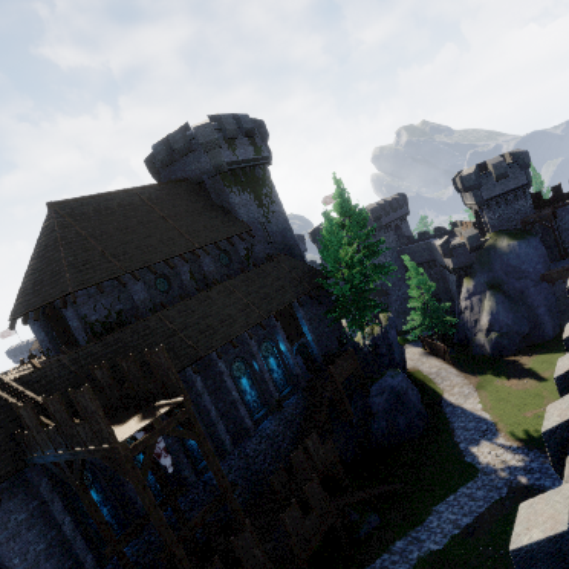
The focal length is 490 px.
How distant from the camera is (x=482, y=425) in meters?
34.5

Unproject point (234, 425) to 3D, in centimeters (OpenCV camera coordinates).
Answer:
(-283, 864, 2999)

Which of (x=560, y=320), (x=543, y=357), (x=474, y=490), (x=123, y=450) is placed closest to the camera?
(x=123, y=450)

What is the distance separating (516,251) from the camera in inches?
1792

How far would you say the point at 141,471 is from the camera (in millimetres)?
17529

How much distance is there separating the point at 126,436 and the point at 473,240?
4083cm

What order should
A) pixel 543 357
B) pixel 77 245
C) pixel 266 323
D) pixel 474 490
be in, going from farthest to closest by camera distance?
pixel 543 357, pixel 266 323, pixel 77 245, pixel 474 490

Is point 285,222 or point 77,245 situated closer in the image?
point 77,245

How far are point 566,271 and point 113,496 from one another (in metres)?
40.7

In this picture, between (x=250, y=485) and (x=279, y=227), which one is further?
(x=279, y=227)

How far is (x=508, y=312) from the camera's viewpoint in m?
44.6

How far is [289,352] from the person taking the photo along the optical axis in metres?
34.7

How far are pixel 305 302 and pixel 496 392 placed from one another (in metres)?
17.7

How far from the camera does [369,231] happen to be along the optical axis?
134ft

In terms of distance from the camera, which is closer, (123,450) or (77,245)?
(123,450)

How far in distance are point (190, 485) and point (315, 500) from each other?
23.6 feet

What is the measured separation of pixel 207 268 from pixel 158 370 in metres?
16.4

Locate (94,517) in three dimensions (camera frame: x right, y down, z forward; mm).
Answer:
(-7217, 9108, 19852)

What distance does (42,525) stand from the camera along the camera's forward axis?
2143 centimetres

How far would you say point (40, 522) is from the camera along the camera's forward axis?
21430mm

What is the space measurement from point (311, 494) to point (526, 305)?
31.9 m

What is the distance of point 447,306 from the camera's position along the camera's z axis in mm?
49055

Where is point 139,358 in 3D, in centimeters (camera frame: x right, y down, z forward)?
(-742, 402, 2722)
